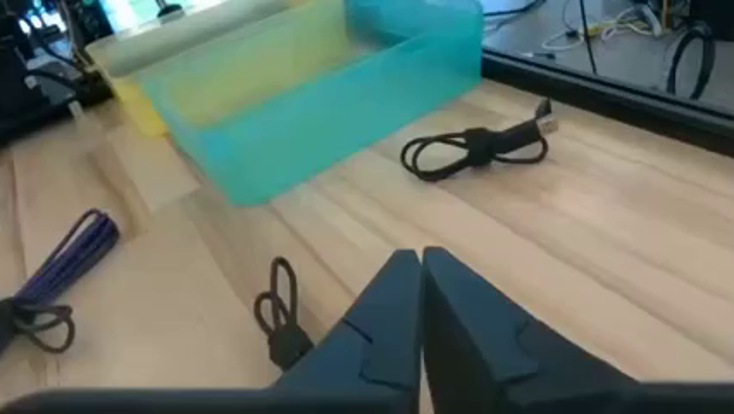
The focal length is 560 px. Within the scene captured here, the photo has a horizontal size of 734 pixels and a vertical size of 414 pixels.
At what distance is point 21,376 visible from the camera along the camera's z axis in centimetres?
31.1

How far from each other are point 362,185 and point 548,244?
137 millimetres

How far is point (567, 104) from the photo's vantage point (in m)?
0.414

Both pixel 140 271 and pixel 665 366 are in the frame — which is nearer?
pixel 665 366

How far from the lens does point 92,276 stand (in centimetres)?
37.3

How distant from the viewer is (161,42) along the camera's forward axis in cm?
66.2

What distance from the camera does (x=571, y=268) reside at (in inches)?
11.29

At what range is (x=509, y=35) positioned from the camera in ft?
8.923

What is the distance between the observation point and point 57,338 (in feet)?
1.078

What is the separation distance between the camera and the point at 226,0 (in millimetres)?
693

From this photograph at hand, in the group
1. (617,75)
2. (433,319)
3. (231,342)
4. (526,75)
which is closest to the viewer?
(433,319)

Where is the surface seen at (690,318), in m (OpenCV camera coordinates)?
(0.142, 0.049, 0.247)

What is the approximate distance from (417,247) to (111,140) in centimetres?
37.9

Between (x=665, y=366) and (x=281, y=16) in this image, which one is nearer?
(x=665, y=366)

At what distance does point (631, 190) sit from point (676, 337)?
0.107 metres

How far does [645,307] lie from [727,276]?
0.043m

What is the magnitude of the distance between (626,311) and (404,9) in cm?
36.1

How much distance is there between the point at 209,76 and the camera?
1.689 feet

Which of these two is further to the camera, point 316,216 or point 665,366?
point 316,216

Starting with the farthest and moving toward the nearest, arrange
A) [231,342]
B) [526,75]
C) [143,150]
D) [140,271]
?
[143,150]
[526,75]
[140,271]
[231,342]

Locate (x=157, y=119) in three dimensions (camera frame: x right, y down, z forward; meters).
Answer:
(-0.200, -0.083, 0.527)

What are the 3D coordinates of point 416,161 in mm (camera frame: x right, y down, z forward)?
(34, -32, 386)

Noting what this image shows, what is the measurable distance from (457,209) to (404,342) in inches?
11.09
